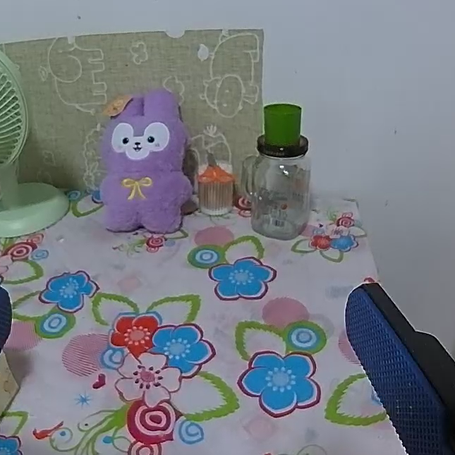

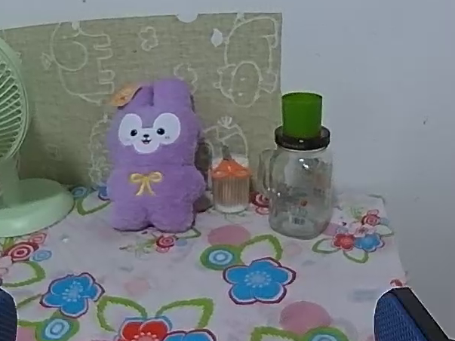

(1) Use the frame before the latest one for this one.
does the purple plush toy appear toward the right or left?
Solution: Left
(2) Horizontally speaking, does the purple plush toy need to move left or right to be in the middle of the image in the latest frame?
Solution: Right
